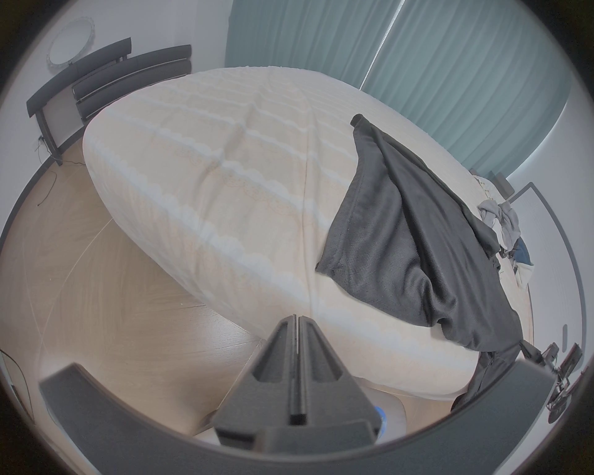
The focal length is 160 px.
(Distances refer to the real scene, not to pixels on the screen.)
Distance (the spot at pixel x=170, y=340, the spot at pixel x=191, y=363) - 0.095 m
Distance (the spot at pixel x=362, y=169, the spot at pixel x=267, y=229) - 0.170 m
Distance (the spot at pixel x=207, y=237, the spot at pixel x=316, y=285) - 0.100 m
